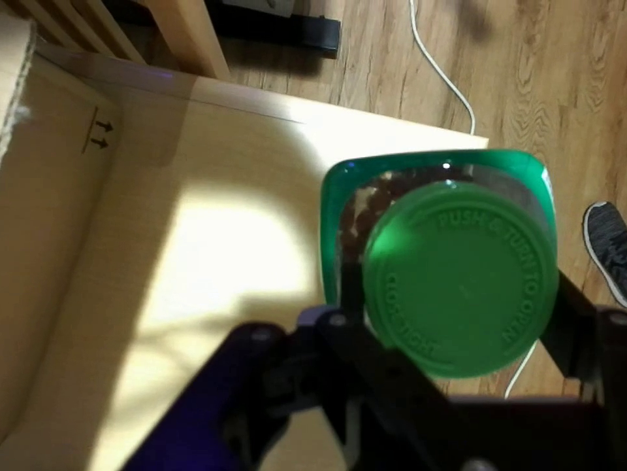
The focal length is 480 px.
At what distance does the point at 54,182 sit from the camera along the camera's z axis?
1.115 feet

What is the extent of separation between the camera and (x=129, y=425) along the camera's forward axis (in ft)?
1.426

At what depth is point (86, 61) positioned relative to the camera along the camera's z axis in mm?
437

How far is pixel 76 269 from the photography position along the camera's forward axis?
0.433 metres

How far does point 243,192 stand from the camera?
434 mm

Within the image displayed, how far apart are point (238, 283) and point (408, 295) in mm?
310

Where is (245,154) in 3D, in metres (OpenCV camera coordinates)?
(-0.060, -0.073, 0.434)

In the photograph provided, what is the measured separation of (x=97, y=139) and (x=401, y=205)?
32.2 centimetres

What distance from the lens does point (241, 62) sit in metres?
1.242

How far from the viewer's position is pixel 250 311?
0.434 meters

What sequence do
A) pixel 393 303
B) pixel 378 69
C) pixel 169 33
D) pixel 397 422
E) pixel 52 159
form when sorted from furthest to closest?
pixel 378 69 → pixel 169 33 → pixel 52 159 → pixel 393 303 → pixel 397 422

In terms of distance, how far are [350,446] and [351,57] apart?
49.05 inches

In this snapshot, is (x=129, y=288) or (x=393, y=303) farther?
(x=129, y=288)

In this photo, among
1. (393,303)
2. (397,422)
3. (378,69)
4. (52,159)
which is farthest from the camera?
(378,69)

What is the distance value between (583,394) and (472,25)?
1327 millimetres

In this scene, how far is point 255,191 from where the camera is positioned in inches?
17.07

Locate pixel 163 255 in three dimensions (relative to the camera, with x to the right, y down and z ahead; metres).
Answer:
(-0.130, 0.017, 0.433)

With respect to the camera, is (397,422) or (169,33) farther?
(169,33)

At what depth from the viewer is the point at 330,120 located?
1.450 ft

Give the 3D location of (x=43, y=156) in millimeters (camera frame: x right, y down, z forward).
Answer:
(-165, -48, 311)

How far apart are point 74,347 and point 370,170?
0.368 meters

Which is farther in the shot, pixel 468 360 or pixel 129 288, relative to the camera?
pixel 129 288

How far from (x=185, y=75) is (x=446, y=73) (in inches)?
38.25
